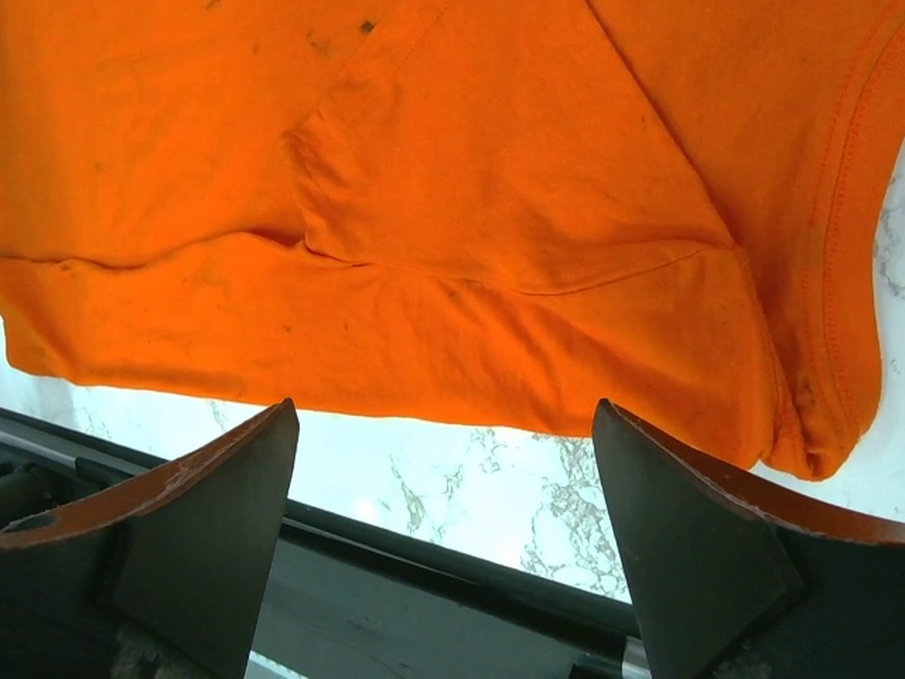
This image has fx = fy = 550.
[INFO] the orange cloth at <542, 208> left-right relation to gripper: right
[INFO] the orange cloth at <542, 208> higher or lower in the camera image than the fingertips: higher
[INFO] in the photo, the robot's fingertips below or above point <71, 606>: above
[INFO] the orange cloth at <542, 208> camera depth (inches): 9.5
